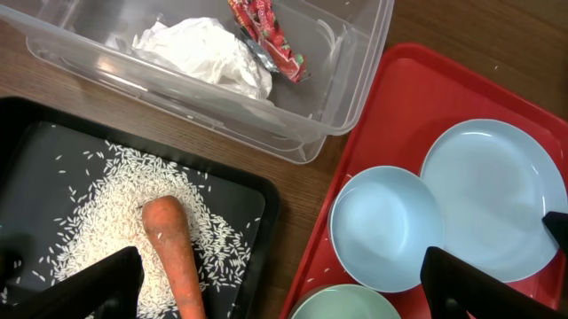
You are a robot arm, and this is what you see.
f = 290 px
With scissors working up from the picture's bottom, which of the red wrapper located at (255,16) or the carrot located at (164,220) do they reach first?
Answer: the carrot
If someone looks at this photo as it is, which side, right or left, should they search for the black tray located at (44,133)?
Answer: left
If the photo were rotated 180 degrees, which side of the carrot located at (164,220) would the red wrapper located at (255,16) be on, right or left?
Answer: left
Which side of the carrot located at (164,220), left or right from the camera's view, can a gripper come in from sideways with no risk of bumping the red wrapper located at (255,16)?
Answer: left
